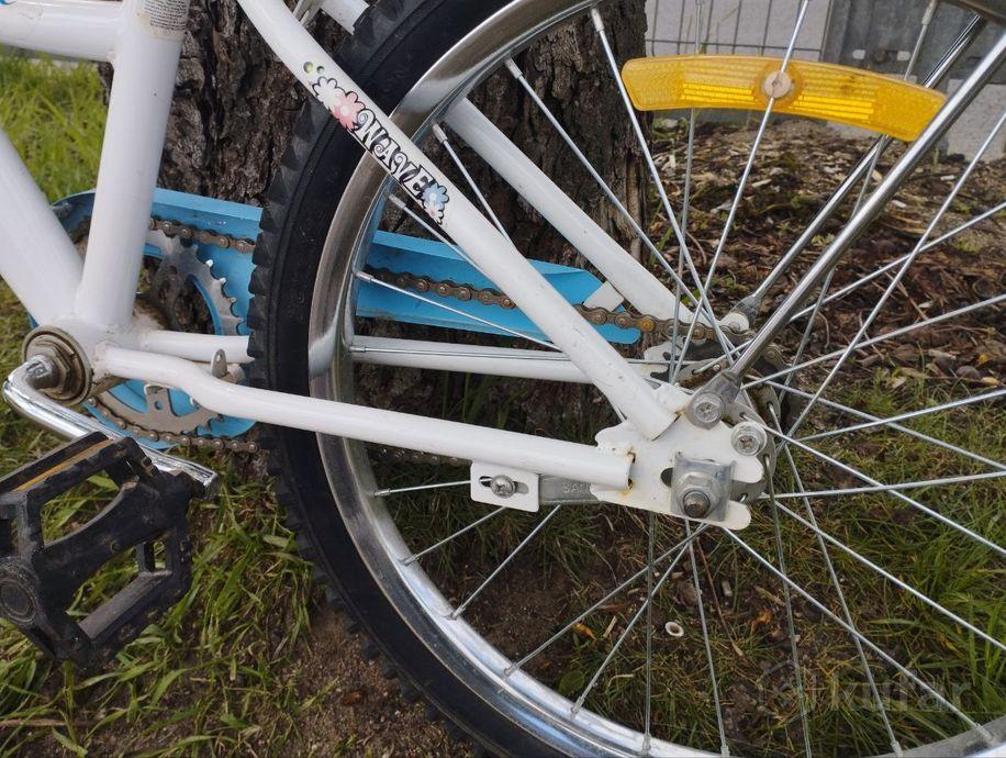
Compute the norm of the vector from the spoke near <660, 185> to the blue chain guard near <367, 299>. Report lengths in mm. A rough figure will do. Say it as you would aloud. Two hundred five millimetres.
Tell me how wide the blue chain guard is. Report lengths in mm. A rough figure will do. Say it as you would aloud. One hundred forty-nine millimetres.
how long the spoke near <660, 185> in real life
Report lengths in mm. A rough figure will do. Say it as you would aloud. One hundred ninety-eight millimetres.
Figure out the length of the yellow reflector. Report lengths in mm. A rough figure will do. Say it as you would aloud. One hundred fifty-two millimetres.
